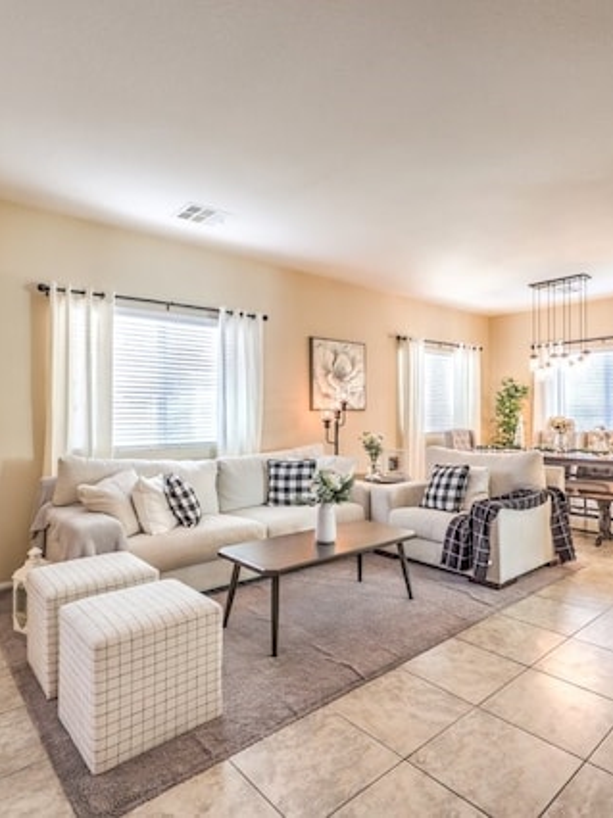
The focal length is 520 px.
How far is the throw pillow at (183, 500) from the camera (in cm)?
367.2
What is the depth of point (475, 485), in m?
4.16
